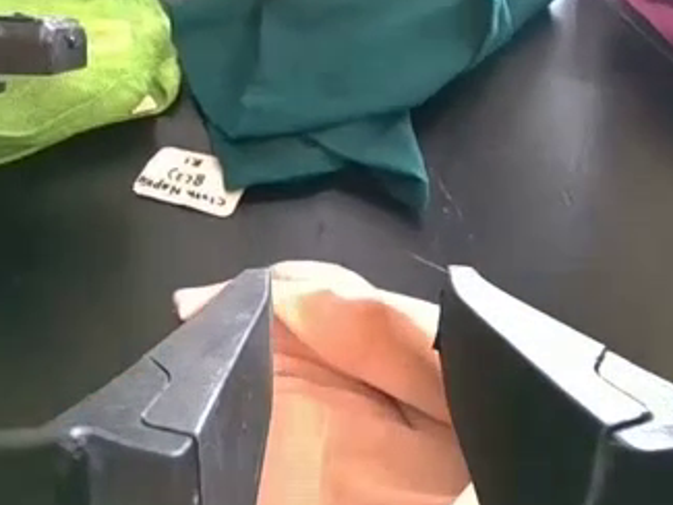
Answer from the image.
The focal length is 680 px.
The depth of the peach cloth near x=346, y=408 is 7.9 inches.
From the viewpoint of this photo, the white tag near x=187, y=181 is 12.3 inches away.
The estimate for the length of the white tag near x=187, y=181 is 1.9 inches.
